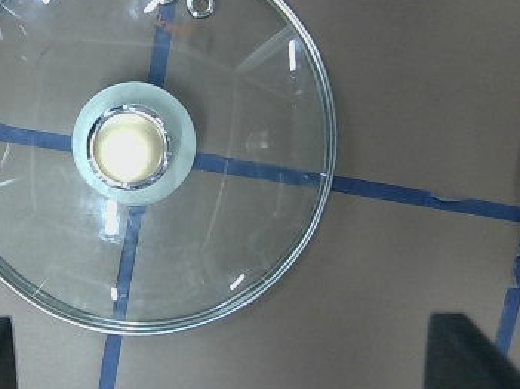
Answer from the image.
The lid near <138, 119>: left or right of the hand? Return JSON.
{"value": "left"}

